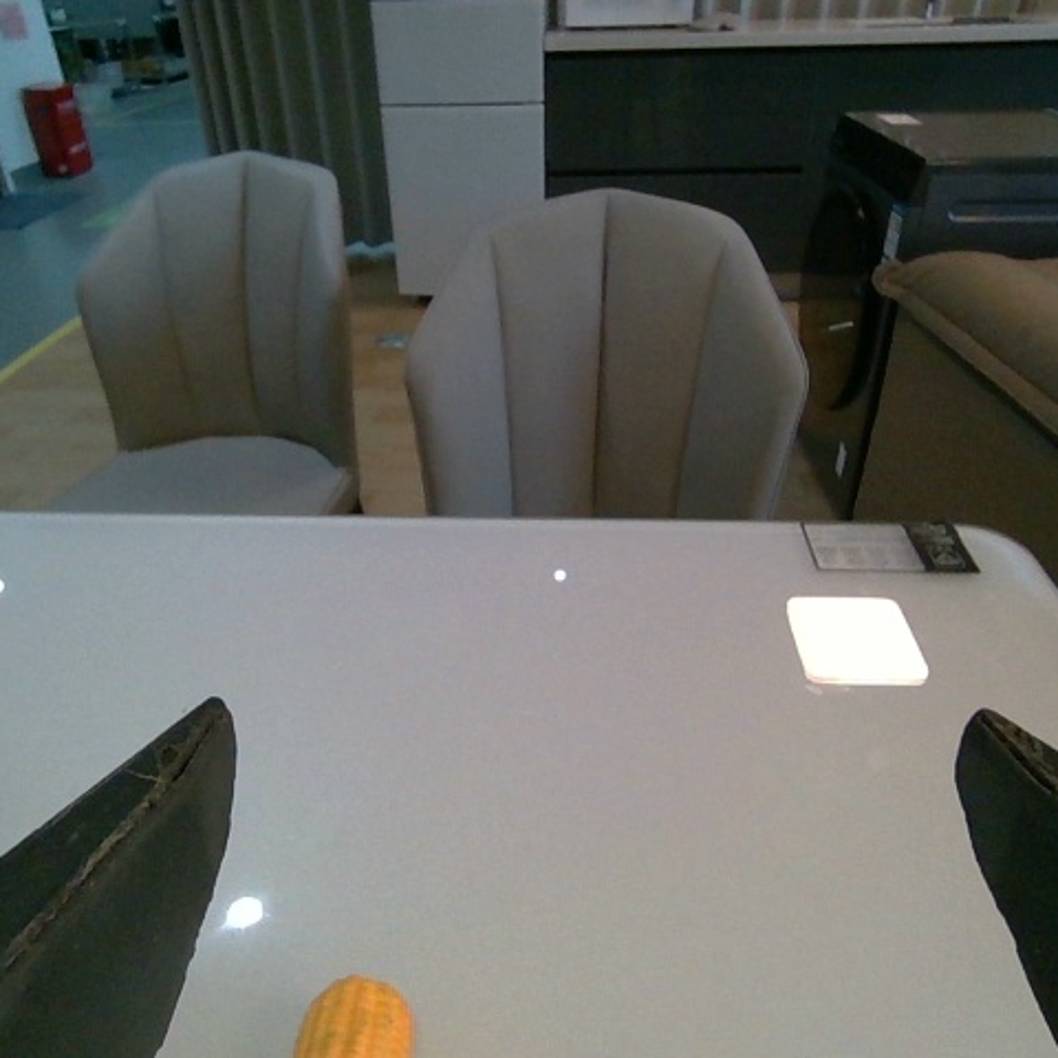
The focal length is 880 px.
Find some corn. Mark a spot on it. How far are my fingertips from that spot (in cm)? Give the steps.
Where the fingertips would meet: pixel (592, 736), depth ~ 10.0 cm
Corn: pixel (358, 1021), depth ~ 37.3 cm
Forward = object depth - fingertip depth = 37.3 - 10.0 = 27.3 cm
Right of the fingertips ~ -7.8 cm
Down from the fingertips ~ 18.4 cm
Straight-line distance = sqrt(forward**2 + right**2 + down**2) = sqrt(27.3**2 + (-7.8)**2 + 18.4**2) = 33.8 cm
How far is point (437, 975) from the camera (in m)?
0.449
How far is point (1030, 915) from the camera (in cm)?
8.7
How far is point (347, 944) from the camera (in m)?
0.465
